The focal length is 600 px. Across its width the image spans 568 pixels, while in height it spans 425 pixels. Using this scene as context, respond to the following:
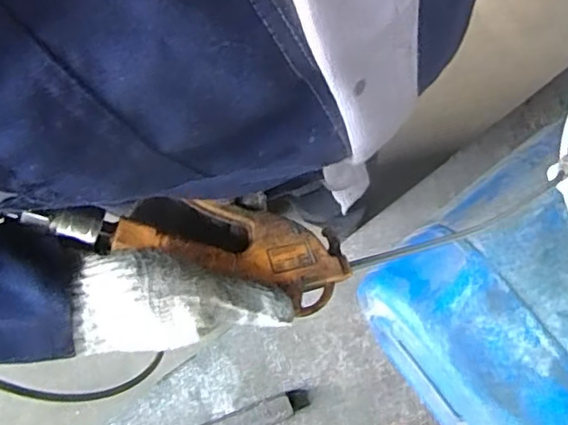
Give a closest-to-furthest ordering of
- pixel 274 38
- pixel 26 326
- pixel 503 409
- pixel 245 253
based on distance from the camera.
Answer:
pixel 274 38
pixel 26 326
pixel 245 253
pixel 503 409

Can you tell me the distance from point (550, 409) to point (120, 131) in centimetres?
49.9

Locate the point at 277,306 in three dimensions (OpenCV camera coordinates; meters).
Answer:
(-0.004, 0.050, 0.322)

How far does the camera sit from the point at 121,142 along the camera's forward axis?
177 millimetres

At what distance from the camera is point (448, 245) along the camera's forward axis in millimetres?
576

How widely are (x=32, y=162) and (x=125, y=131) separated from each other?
2.7 cm

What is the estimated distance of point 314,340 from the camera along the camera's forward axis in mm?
784

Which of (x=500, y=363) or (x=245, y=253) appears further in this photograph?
(x=500, y=363)

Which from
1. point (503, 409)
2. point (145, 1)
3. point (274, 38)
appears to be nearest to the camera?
point (145, 1)

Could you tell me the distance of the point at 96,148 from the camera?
174 mm

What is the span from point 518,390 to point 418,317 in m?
0.106

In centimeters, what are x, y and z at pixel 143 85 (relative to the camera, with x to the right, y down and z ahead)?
(-3.8, -3.5, 16.3)

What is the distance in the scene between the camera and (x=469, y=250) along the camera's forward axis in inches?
22.32

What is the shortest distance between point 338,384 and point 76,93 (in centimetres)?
67.7

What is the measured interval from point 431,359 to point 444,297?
60mm

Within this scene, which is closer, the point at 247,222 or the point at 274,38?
the point at 274,38

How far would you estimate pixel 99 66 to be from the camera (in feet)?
0.505

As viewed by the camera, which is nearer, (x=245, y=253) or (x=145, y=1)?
(x=145, y=1)

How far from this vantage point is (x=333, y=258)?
0.356 meters

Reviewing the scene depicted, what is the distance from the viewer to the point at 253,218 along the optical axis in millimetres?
350

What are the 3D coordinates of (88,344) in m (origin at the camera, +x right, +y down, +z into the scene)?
(-0.095, 0.064, 0.290)

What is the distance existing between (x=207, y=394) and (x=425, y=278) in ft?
1.162

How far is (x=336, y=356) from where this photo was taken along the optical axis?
2.555 feet
